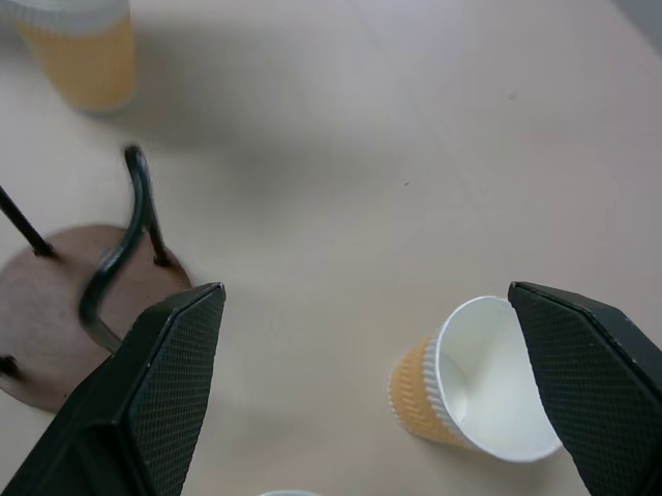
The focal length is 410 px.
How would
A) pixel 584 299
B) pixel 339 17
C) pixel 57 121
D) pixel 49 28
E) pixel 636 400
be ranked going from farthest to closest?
pixel 339 17 → pixel 57 121 → pixel 49 28 → pixel 584 299 → pixel 636 400

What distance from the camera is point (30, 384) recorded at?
0.203m

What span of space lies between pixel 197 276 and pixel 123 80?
13.6 centimetres

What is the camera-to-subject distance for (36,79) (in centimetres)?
28.1

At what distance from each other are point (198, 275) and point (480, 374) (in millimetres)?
189

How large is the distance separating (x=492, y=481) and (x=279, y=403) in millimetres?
139

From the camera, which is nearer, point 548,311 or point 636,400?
point 636,400

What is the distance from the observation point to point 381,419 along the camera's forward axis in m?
0.246

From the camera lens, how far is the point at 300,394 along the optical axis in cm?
23.9

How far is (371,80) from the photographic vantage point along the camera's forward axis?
36.0 cm

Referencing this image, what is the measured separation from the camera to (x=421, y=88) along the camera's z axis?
0.373 m

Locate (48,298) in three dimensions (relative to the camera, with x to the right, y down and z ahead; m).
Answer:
(-0.150, 0.027, 0.218)

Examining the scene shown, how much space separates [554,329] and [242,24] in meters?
0.359

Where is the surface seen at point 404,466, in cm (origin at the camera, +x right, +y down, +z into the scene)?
(4.7, 12.8, 23.8)

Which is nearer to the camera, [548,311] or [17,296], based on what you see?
[548,311]

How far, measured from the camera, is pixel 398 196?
0.315 metres

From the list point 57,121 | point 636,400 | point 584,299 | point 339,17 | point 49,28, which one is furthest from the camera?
point 339,17

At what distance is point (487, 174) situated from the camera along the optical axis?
350mm

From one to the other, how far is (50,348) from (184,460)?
181 millimetres

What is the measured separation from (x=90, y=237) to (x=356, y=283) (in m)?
0.166

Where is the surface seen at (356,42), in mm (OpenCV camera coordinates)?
(28, -191, 376)

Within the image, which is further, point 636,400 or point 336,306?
point 336,306

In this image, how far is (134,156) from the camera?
15.2 centimetres
